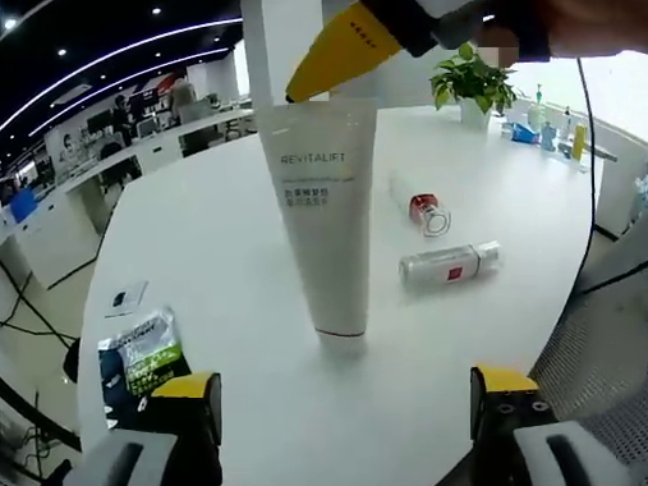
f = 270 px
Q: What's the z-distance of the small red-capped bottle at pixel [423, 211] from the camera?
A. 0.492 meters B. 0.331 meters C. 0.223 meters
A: B
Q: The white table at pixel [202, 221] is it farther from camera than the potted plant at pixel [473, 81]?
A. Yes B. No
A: B
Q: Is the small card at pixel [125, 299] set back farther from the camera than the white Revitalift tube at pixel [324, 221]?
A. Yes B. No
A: A
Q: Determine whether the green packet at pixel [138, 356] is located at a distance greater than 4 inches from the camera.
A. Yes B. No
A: A
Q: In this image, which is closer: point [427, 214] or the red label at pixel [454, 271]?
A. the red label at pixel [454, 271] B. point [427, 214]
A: A
